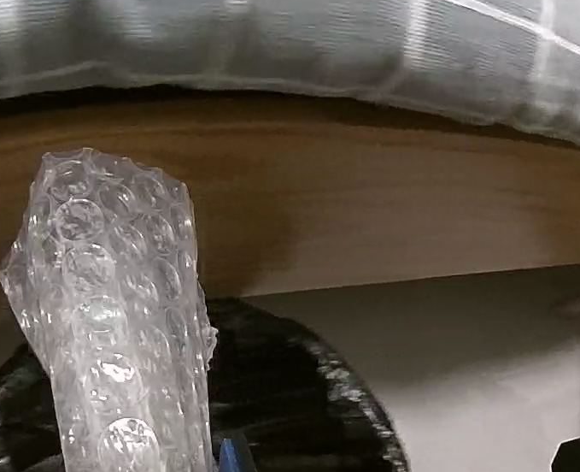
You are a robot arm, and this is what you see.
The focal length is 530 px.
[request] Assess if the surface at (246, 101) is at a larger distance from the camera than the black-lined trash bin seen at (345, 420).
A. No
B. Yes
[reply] A.
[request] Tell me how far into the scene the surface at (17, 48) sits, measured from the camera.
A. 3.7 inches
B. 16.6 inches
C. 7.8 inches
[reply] A.
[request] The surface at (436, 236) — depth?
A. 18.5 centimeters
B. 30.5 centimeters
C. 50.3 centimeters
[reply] B.
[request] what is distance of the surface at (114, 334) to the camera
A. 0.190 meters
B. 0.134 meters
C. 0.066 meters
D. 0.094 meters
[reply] D.
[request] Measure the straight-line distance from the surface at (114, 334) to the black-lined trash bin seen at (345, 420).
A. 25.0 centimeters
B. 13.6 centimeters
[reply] A.
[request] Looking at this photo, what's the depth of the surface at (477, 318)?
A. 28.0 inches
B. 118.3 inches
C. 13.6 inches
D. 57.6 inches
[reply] A.
